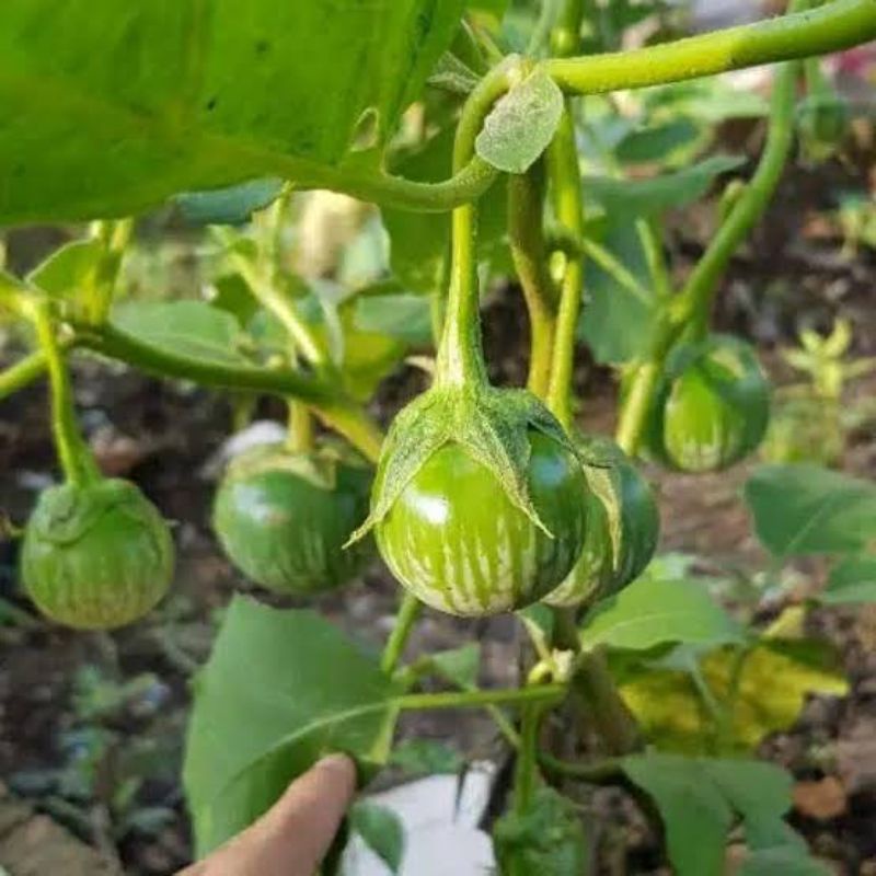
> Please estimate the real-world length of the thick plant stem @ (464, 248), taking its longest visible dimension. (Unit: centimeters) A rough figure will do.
7 cm
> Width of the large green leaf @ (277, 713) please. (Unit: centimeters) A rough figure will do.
6 cm
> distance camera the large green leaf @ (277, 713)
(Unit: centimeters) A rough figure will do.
78 cm
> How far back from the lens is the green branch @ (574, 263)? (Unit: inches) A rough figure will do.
26 in
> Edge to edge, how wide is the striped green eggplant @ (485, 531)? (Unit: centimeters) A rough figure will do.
4 cm
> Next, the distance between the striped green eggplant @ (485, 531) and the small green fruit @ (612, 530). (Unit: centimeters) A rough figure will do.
9 cm
